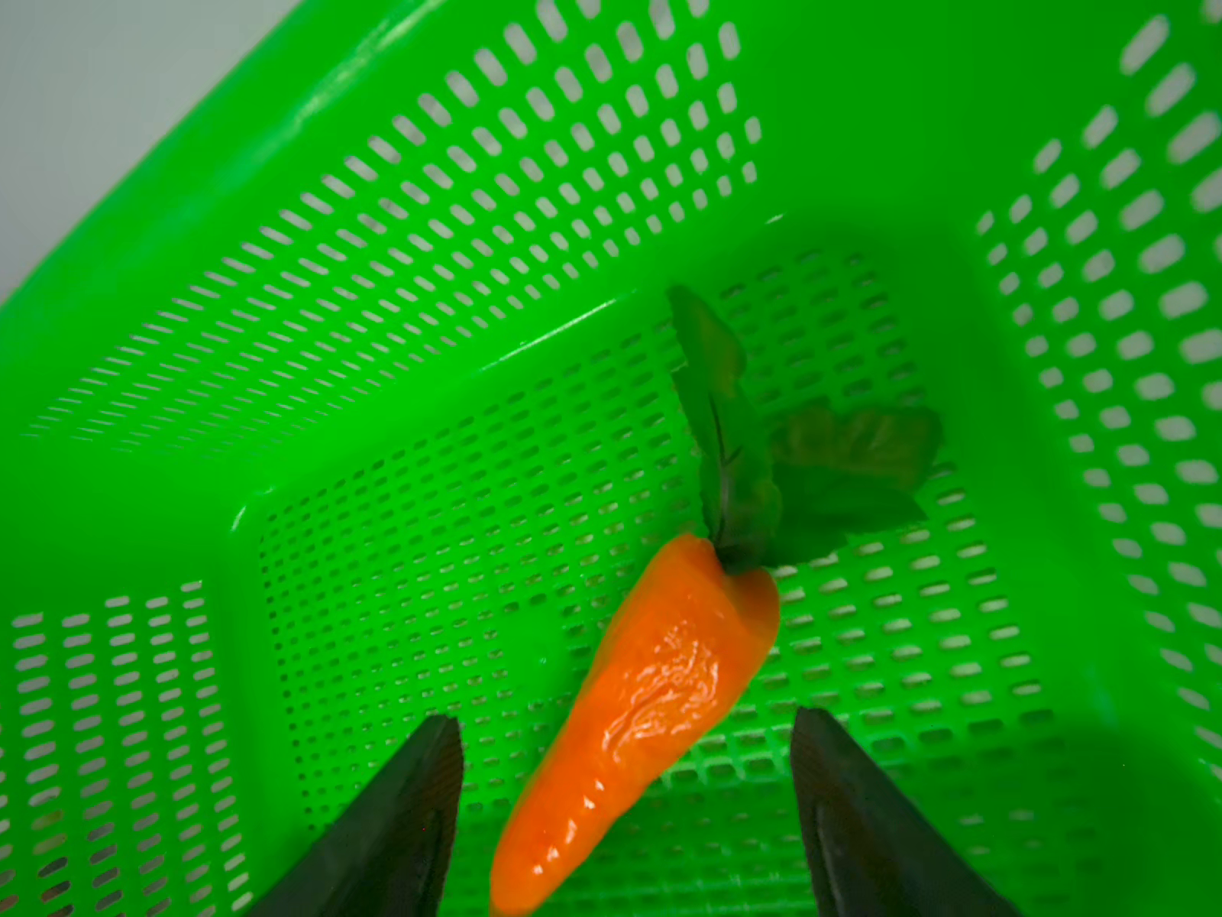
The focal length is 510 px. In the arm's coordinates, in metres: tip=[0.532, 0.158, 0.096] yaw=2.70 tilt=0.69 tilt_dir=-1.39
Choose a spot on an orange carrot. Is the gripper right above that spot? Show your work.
Orange carrot: at (642, 698)
Spot straight below the gripper: (689, 660)
Gap right in the picture ≈ -0.013 m
Gap up in the picture ≈ -0.010 m
Picture right, in the arm's axes = (cos(yaw), sin(yaw)) = (cos(2.70), sin(2.70)) = (-0.904, 0.427)
Picture up, in the arm's axes = (-sin(yaw), cos(yaw)) = (-0.427, -0.904)
Move = gap right * picture right + gap up * picture up = -0.013 * (-0.904, 0.427) + (-0.010) * (-0.427, -0.904) = (0.016, 0.003) m
New position = tip + move = (0.532, 0.158) + (0.016, 0.003) = (0.548, 0.161) m
Distance to move = sqrt(0.016^2 + 0.003^2) = 0.016 m
Lined up (within 0.02 m)? 0.016 < 0.02, so yes
